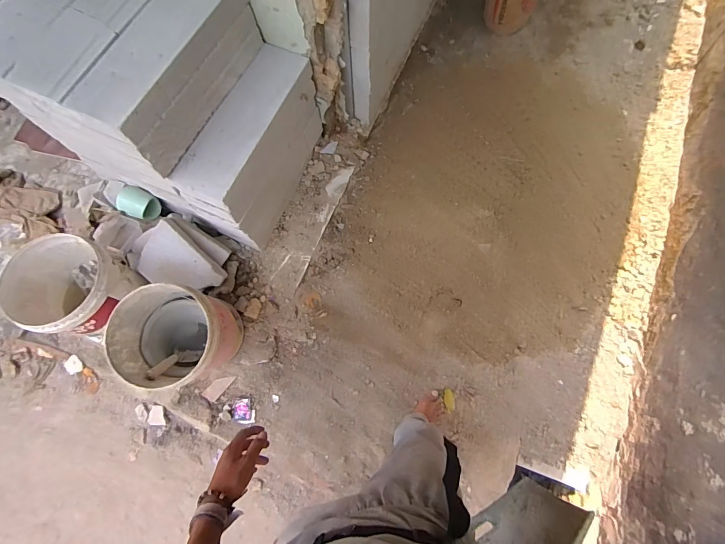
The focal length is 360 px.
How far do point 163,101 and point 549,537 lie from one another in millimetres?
1474

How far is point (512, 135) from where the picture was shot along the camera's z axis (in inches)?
56.53

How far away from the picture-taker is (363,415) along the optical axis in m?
1.38

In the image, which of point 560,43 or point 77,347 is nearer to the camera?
point 77,347

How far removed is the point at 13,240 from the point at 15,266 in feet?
1.83

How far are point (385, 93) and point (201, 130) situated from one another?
0.90 meters

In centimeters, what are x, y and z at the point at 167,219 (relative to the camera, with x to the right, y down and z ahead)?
(-69.0, -18.6, 128.1)

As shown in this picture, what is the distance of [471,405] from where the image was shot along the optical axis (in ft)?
4.57

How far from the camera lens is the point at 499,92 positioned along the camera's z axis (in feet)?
5.40

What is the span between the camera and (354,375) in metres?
1.43

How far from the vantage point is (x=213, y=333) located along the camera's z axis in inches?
41.33

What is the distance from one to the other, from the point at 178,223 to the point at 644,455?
1.79m

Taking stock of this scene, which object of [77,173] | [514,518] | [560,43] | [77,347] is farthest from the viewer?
[560,43]

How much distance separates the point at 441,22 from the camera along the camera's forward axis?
1894 millimetres

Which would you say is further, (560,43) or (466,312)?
(560,43)

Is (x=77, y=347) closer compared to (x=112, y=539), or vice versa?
(x=112, y=539)

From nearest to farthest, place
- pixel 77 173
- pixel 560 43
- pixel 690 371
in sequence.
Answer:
pixel 690 371
pixel 77 173
pixel 560 43

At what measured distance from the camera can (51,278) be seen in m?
1.18

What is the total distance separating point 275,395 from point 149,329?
50.4 centimetres

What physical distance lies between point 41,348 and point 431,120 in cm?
183.1

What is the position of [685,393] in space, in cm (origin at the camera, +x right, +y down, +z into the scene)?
(101.3, 38.1, 113.5)

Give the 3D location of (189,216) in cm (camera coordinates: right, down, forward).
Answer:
(-69.0, -22.2, 144.8)

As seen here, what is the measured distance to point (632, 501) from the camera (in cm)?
119.6
